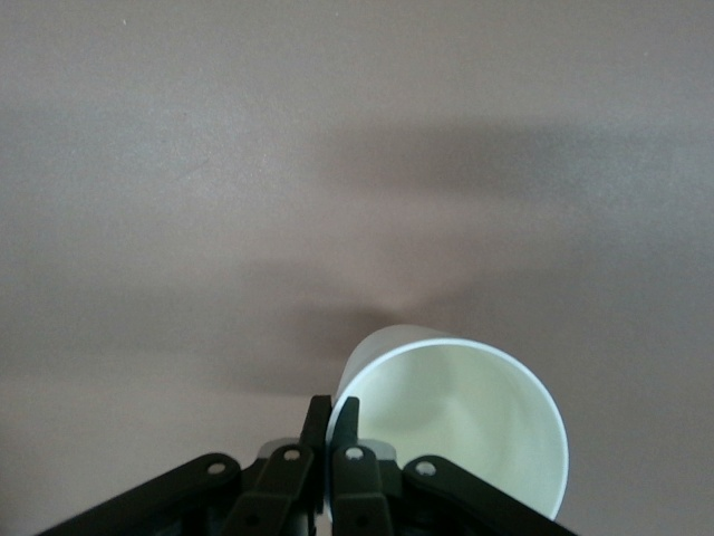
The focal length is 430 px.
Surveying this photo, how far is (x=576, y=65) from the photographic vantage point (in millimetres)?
204

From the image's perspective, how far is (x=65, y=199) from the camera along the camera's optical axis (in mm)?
223

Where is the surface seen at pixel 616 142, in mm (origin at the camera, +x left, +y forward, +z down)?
(-127, 213, -65)

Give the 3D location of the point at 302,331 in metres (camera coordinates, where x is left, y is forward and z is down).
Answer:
(0.032, 0.239, 0.032)

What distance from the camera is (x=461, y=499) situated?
9.8 centimetres

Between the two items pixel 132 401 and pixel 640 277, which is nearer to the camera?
pixel 640 277

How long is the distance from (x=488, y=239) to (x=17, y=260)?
9.92 inches

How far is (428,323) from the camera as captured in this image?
0.779 feet

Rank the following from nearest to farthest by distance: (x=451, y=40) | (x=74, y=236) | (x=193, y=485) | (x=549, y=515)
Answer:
(x=193, y=485)
(x=549, y=515)
(x=451, y=40)
(x=74, y=236)

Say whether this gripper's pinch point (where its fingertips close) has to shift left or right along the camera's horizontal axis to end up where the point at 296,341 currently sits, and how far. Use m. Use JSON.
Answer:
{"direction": "left", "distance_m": 0.025}

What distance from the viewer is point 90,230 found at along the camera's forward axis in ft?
0.74

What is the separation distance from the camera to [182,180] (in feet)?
0.72

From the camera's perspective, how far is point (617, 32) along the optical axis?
0.20 meters

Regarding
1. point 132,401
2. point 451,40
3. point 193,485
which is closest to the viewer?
point 193,485

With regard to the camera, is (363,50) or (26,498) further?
(26,498)

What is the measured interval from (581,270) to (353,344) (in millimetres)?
129

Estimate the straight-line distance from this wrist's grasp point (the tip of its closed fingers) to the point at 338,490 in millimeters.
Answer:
67

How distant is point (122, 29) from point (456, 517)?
9.48 inches

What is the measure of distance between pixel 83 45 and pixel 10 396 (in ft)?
0.66

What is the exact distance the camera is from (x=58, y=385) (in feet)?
0.82

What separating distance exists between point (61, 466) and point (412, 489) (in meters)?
0.26

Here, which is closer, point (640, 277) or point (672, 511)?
point (640, 277)

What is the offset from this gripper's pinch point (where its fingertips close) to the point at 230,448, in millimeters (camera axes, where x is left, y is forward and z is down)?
(68, 95, 43)

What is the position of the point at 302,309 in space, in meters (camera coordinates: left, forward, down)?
(0.031, 0.236, 0.020)

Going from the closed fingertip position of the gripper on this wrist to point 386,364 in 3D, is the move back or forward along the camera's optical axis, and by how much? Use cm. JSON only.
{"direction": "forward", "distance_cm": 5.4}

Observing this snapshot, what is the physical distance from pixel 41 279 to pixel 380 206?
0.19 m

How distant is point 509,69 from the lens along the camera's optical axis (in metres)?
0.20
